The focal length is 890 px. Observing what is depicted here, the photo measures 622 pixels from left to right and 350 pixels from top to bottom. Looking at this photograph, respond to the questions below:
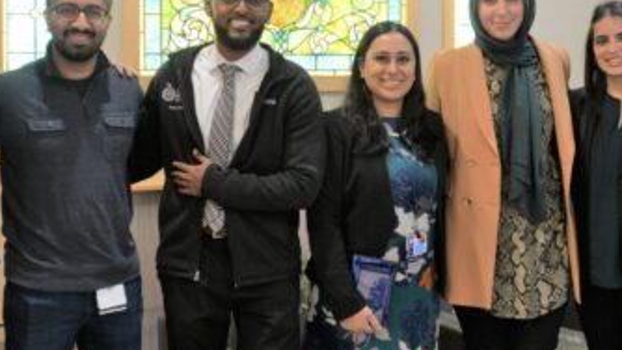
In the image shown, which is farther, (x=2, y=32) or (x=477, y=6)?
(x=2, y=32)

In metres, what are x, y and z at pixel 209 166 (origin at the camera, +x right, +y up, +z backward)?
(-0.24, 0.02, -2.15)

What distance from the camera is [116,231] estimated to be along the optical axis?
2.26 m

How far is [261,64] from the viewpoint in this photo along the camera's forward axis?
2.28 m

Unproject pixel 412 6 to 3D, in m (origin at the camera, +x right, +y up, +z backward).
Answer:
(0.42, 0.70, -3.69)

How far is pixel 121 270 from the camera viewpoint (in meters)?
2.27

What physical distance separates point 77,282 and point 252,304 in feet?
1.42

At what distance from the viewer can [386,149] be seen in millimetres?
2319

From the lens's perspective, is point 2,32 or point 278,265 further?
point 2,32

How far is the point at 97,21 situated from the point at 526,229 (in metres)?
1.25

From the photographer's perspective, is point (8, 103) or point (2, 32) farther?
point (2, 32)

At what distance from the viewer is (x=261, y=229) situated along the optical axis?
7.25 feet

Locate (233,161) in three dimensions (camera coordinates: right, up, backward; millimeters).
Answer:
(-192, 35, -2216)

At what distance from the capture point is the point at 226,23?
224 centimetres

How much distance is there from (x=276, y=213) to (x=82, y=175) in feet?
1.59

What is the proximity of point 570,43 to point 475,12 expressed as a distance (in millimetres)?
1756

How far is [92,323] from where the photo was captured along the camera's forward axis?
7.45 feet

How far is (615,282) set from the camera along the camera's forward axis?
2.40 m

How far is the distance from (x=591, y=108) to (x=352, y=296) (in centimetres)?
86

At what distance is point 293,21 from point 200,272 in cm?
152

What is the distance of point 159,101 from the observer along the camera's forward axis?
2298 mm
